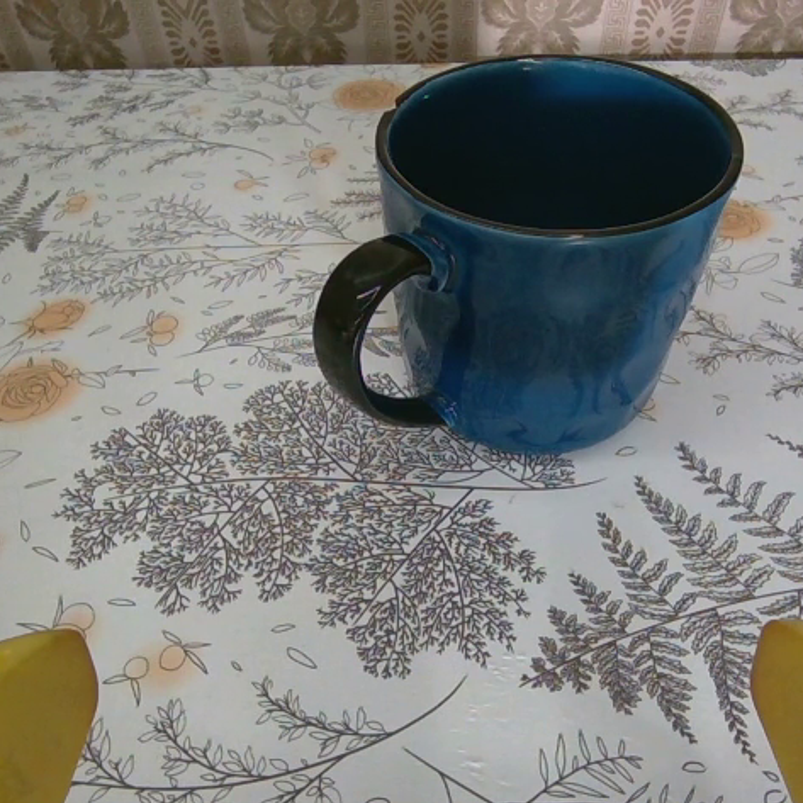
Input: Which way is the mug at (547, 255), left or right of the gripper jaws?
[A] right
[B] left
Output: [A] right
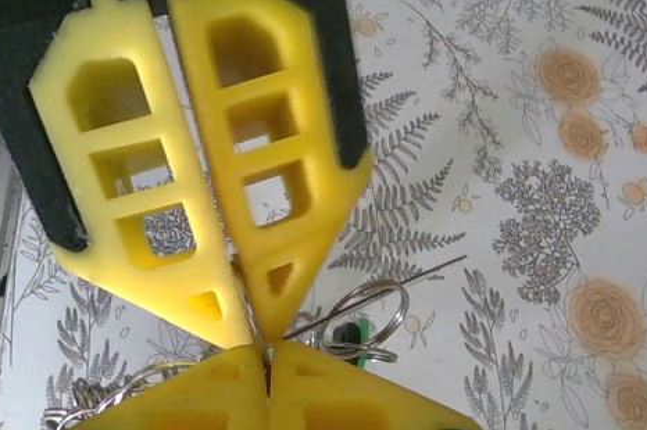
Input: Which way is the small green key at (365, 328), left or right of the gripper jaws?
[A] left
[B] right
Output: [B] right
